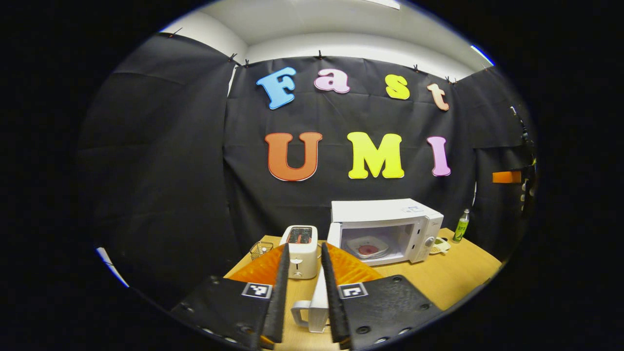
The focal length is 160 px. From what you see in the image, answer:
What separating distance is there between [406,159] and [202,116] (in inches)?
47.48

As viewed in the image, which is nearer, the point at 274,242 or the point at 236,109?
the point at 274,242

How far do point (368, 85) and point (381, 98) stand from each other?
0.133 meters

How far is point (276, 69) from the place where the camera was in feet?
2.641

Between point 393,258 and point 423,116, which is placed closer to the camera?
point 393,258

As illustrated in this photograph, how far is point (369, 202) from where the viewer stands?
622 millimetres

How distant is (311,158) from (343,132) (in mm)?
249

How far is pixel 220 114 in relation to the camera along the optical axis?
74.8cm

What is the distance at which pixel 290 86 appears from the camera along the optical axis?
2.667ft

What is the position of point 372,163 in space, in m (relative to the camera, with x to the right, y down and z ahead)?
(0.351, -0.101, 0.830)

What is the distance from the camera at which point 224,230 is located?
764 millimetres

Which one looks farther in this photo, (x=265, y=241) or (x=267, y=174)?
(x=267, y=174)

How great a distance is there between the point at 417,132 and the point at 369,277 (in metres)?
1.050

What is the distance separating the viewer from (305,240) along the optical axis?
0.473 m

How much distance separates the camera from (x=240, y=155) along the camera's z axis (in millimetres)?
823

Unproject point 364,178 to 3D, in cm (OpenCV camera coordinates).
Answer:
(30.0, -0.1, 83.4)

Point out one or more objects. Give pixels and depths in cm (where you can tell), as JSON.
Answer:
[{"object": "microwave", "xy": [385, 229]}, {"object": "toaster", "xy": [301, 251], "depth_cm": 41.1}, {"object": "wooden table", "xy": [453, 280]}, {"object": "wire basket", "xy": [261, 249]}]

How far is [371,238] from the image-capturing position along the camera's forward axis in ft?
2.067
